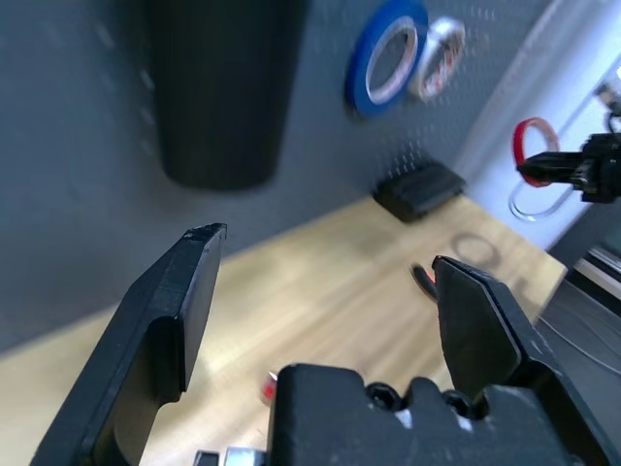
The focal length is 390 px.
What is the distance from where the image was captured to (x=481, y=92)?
26.26 inches

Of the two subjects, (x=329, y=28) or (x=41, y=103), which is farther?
(x=329, y=28)

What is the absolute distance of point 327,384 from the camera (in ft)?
0.20

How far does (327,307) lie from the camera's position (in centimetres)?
43.5

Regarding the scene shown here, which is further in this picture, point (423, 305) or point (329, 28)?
point (423, 305)

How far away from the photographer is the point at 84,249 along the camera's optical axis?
10.49 inches

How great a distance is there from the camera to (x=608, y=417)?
1.18 metres

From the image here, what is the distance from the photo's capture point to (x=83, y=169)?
0.23 metres

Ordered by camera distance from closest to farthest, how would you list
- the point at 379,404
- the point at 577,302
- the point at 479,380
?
the point at 379,404
the point at 479,380
the point at 577,302

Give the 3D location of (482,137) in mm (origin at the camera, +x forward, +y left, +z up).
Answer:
(918, -425, 237)

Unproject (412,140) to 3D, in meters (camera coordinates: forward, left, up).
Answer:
(0.579, -0.161, 0.144)

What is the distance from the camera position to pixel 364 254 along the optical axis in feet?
1.70

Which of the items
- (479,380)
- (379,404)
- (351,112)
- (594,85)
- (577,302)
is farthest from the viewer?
(577,302)

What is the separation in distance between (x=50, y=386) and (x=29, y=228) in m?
0.15

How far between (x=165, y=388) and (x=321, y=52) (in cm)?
30.7

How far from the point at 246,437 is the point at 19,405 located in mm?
173

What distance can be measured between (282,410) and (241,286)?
1.247 ft

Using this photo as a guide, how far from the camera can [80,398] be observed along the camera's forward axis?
62 mm

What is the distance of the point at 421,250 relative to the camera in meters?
0.56

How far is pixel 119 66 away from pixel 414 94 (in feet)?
1.14

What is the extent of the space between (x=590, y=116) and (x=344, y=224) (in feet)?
2.03

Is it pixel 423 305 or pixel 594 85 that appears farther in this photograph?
pixel 594 85

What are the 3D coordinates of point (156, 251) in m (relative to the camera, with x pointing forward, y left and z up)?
(0.320, 0.124, -0.013)
